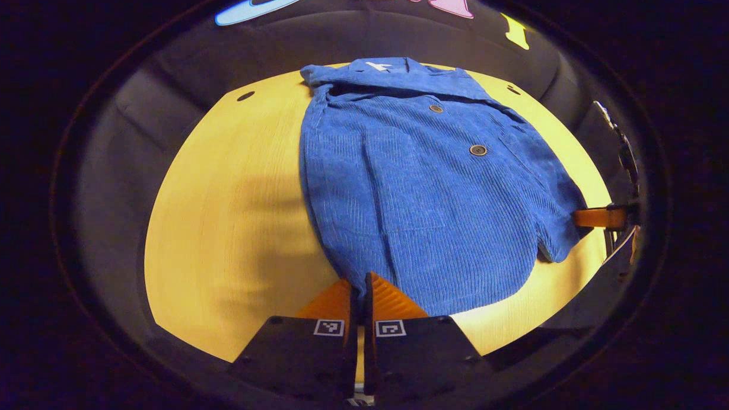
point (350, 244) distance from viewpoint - 14.7 centimeters
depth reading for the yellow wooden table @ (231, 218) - 17.9 centimeters
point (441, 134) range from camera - 21.3 centimeters
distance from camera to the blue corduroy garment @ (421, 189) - 17.6 centimeters
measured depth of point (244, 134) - 25.3 centimeters
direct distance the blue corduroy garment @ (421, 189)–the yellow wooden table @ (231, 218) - 21.0 centimeters
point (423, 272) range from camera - 13.6 centimeters
